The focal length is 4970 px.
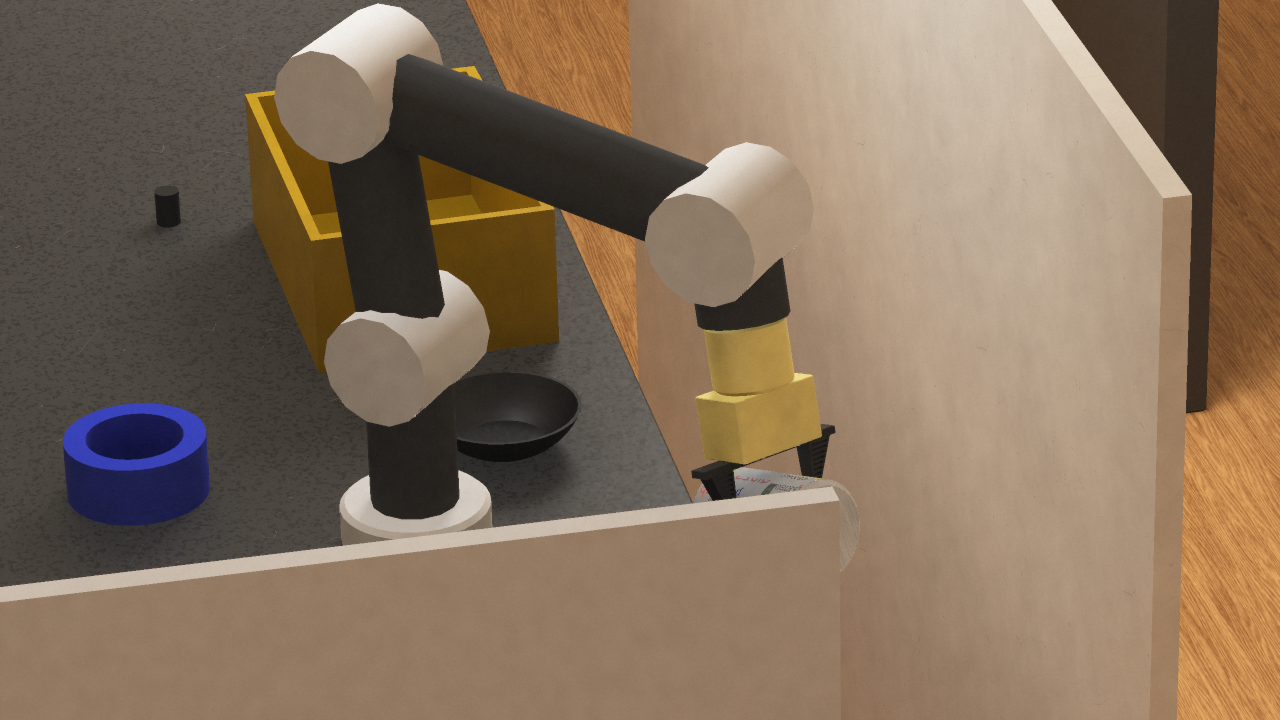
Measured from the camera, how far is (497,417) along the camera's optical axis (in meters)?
3.940

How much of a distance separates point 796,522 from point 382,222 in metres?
0.465

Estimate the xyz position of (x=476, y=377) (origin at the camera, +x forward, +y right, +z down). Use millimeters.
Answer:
(3944, -130, 14)

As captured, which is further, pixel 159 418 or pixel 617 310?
pixel 617 310

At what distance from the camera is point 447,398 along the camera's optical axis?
370.5cm

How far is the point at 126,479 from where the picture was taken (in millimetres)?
3790

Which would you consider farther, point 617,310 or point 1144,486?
point 617,310

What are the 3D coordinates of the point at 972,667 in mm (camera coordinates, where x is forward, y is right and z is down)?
(3976, 266, 246)

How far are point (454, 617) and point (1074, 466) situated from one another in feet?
1.721

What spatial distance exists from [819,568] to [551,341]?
0.755 meters

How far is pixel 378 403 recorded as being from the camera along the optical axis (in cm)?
367.8

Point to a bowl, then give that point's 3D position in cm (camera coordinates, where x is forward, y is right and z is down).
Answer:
(512, 414), at (394.1, -10.1, 4.3)

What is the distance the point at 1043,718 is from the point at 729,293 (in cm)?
46.6

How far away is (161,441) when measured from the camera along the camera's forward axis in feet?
12.716

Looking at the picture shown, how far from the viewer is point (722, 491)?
11.696 ft

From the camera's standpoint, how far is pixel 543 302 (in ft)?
13.282

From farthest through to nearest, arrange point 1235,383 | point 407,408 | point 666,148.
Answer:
point 1235,383, point 666,148, point 407,408

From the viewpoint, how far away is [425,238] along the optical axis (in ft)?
11.983
